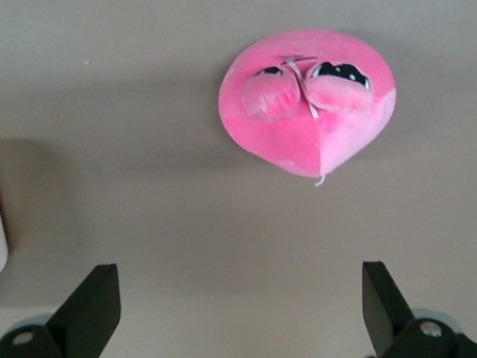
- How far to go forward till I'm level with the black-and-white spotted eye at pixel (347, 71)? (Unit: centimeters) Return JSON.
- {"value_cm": 18.7}
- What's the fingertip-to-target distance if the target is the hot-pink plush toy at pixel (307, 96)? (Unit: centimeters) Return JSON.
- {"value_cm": 19.4}
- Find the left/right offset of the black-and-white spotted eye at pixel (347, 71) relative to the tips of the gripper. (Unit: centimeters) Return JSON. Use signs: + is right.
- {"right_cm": 7.8}
